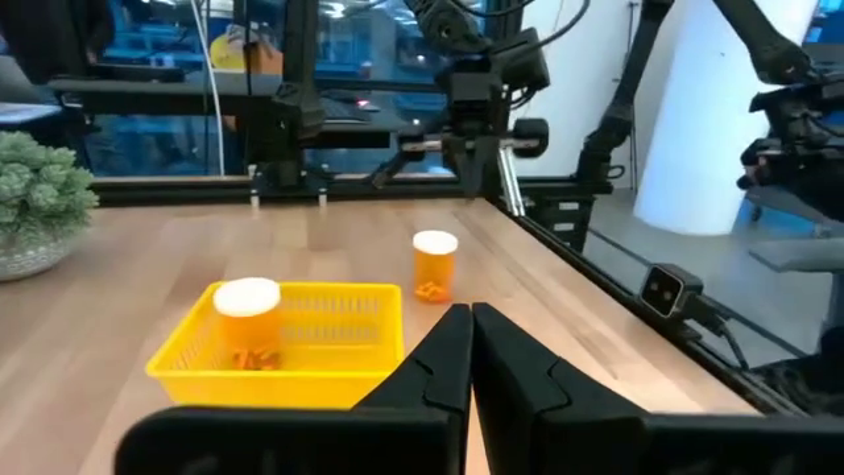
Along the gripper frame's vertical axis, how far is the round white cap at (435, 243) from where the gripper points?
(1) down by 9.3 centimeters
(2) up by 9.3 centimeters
1
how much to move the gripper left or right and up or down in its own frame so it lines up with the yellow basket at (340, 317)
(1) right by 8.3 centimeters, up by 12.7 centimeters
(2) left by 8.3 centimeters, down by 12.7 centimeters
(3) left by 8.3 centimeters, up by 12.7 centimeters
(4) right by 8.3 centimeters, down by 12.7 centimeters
2
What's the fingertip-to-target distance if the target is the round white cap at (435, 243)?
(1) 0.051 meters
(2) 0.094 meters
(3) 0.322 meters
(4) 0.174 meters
3
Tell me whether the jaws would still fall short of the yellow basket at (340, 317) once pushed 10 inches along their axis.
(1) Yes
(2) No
2
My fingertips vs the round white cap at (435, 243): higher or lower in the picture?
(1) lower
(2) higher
1
